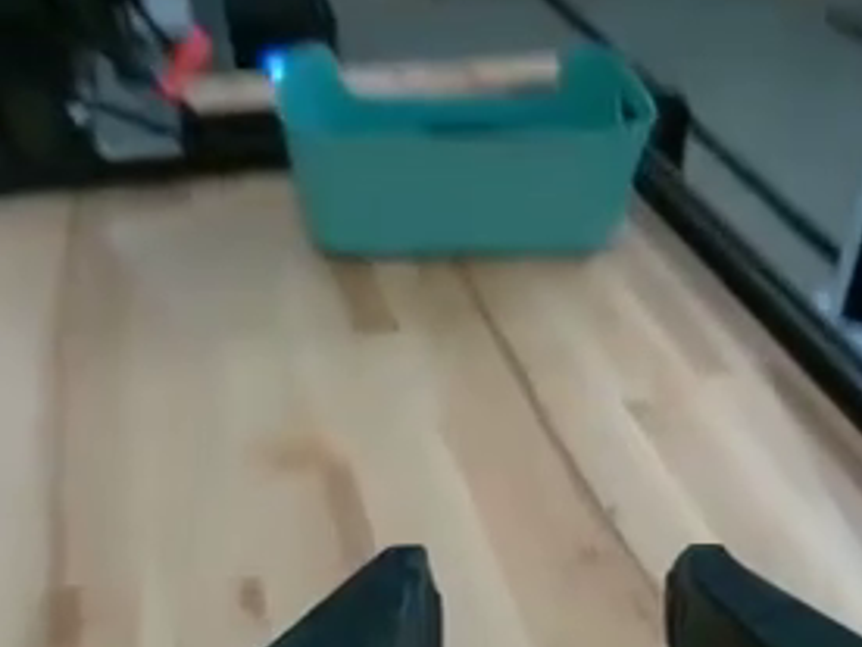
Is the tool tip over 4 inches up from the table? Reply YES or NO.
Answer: YES
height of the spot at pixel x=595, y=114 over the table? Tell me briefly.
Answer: Measured up from the table, the spot at pixel x=595, y=114 is at 1.9 inches.
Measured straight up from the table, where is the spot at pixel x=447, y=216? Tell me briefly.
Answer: Relative to the table, the height of the spot at pixel x=447, y=216 is 1.2 inches.
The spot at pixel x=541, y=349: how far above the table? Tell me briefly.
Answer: Relative to the table, the height of the spot at pixel x=541, y=349 is 0.0 inches.
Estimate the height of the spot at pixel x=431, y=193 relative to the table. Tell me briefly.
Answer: The spot at pixel x=431, y=193 is 1.8 inches above the table.
